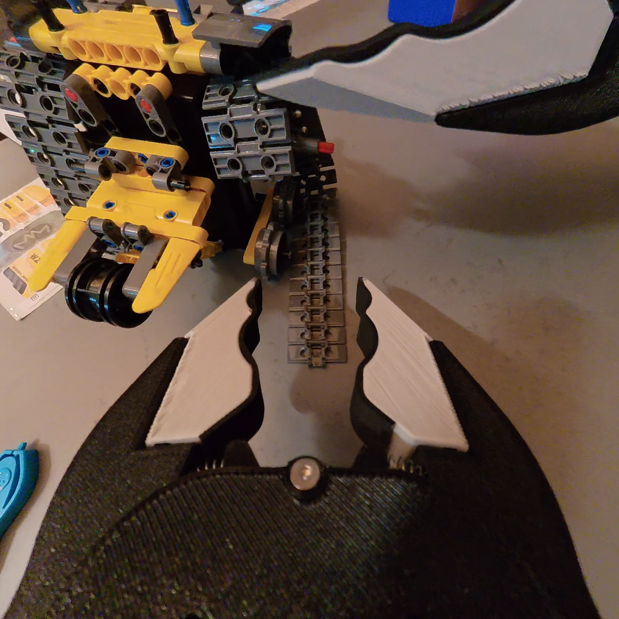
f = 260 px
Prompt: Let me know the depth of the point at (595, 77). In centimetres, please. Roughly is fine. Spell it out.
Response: Eight centimetres.

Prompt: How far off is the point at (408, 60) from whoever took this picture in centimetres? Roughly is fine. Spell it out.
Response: Eight centimetres.

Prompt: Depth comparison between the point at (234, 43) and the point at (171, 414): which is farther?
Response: The point at (234, 43).

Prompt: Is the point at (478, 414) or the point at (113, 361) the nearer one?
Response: The point at (478, 414).

